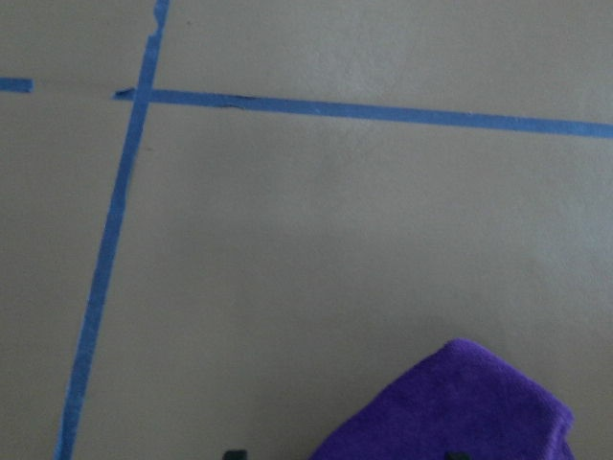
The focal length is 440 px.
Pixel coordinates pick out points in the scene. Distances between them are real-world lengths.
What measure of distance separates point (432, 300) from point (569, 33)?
0.690 ft

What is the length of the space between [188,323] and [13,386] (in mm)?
97

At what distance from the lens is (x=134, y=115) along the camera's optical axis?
0.920ft

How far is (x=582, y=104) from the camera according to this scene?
286 millimetres

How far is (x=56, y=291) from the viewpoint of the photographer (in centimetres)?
25.1

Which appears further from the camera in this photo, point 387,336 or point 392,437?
point 387,336

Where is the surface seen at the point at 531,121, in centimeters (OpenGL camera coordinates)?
(14.3, 6.8, -28.2)

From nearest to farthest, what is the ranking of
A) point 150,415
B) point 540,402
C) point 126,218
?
point 540,402
point 150,415
point 126,218

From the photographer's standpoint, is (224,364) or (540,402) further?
(224,364)

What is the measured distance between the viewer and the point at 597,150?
0.28 meters

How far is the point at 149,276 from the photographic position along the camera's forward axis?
25.3cm

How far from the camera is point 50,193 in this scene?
0.873 feet

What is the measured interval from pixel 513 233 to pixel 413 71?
0.12 meters

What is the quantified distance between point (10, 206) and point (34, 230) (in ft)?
0.07

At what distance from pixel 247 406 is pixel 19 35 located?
28.2cm

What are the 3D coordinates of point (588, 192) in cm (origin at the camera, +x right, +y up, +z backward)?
(17.2, 2.2, -27.0)

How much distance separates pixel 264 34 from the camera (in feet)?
0.97

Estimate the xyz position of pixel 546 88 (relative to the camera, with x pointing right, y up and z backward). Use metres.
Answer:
(0.156, 0.091, -0.289)

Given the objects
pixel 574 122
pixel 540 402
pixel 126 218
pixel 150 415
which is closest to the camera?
pixel 540 402

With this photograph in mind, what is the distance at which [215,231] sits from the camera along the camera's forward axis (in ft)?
0.85

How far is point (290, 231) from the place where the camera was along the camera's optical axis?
10.29 inches

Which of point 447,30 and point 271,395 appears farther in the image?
point 447,30

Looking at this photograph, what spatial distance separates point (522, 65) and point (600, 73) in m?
0.05
